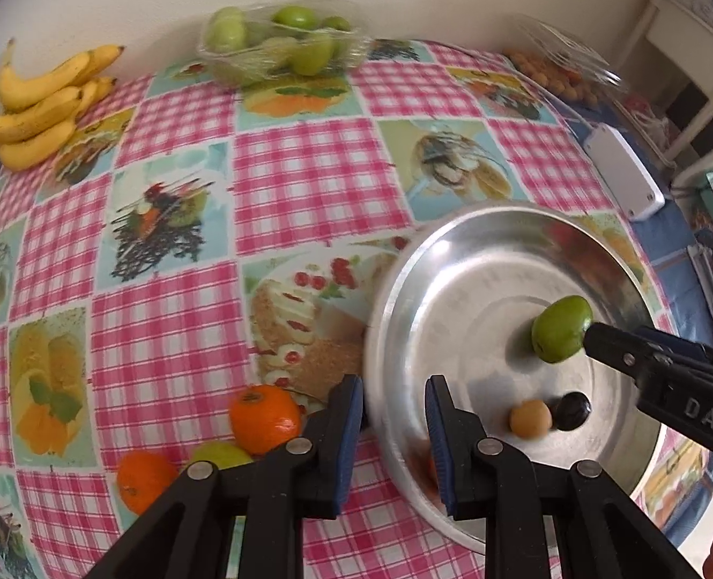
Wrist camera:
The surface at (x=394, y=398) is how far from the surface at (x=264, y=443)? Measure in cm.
About 7.0 cm apart.
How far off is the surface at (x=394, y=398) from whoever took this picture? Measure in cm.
The surface at (x=394, y=398) sits about 16.4 cm away.
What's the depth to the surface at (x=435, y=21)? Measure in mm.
It's about 345 mm away.
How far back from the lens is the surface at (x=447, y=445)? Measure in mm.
Approximately 74 mm.
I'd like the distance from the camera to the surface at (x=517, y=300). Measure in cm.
It's 21.5 cm away.
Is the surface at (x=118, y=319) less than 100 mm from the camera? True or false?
False.
